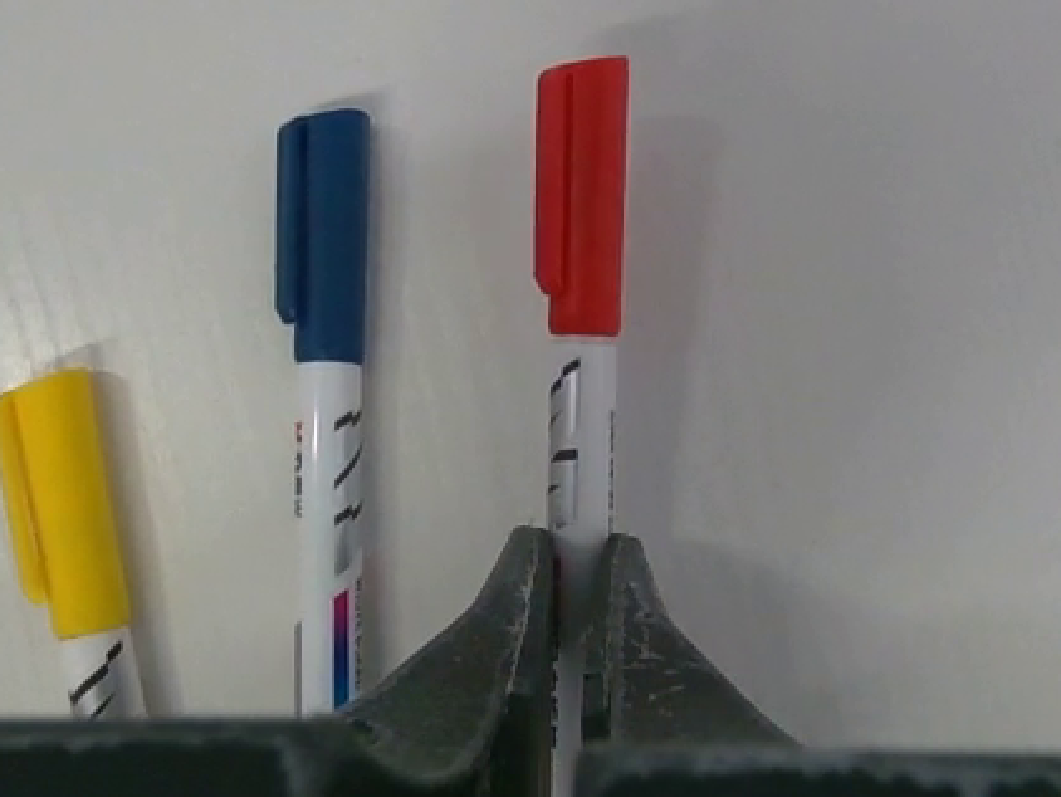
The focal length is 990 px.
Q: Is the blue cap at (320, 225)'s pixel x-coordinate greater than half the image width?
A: no
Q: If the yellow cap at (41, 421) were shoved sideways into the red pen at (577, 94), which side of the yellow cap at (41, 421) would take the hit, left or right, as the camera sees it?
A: right
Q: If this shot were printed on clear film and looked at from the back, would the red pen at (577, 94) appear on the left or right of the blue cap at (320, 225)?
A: left
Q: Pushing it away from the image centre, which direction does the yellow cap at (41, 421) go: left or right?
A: left
